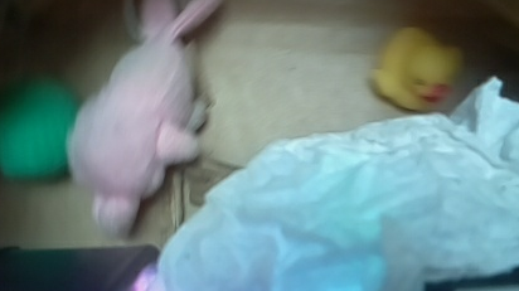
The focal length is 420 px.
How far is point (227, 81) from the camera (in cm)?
19.1
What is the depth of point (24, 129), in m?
0.157
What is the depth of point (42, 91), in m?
0.165
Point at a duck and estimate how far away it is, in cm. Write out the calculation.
Position in the image: (415, 74)
Edge pixels: (382, 54), (451, 88)
Span in the image = √((451 - 382)² + (88 - 54)²) = 77 px
True span ≈ 3.1 cm
Depth = focal length × true span / span in the image = 420 × 3.1 / 77 = 16.9 cm
